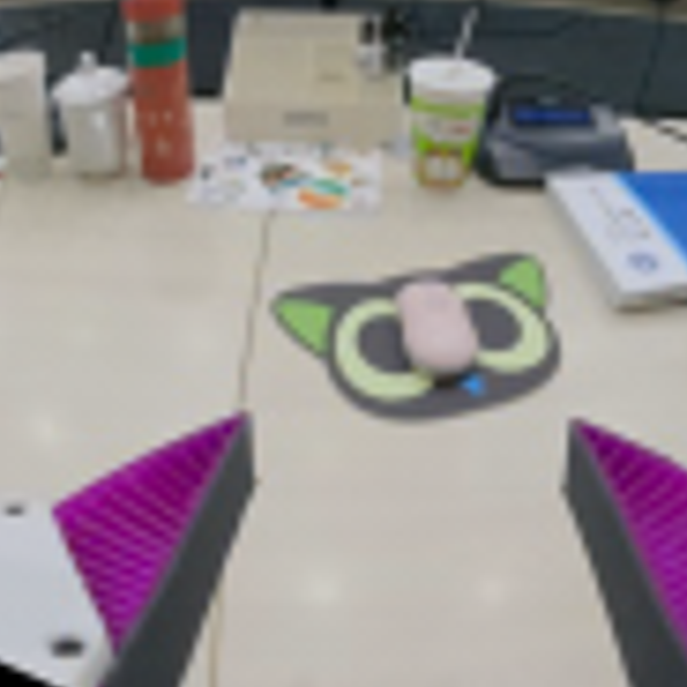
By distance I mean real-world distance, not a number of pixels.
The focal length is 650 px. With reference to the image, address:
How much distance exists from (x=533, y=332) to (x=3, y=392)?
0.450m

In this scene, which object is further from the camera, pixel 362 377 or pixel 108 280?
pixel 108 280

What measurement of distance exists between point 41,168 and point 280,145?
29.8 centimetres

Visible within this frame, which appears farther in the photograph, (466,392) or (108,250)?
(108,250)

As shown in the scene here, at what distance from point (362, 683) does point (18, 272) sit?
0.483m

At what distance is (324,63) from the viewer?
77.1 centimetres

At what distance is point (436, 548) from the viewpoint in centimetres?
41.0

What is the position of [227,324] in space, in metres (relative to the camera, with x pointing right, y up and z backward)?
(-0.099, 0.013, -0.555)

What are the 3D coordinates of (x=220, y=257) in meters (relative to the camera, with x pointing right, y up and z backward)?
(-0.118, 0.079, -0.616)

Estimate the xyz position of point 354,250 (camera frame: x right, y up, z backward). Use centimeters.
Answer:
(1.1, 9.0, -63.0)

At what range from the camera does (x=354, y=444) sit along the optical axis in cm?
47.2

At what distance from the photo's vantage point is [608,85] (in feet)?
6.262

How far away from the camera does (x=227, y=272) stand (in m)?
0.603

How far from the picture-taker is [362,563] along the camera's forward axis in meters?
0.403

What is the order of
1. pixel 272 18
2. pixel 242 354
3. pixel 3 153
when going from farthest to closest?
pixel 272 18, pixel 3 153, pixel 242 354

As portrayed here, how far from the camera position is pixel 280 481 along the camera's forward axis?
1.469 ft

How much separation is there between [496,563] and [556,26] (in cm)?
184.4

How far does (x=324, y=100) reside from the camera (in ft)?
2.462

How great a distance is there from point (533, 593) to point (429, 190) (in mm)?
464

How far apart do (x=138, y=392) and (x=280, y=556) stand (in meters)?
0.178

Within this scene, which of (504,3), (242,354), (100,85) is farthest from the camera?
(504,3)

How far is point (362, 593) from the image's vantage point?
0.388 meters

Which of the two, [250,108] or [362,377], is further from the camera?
[250,108]
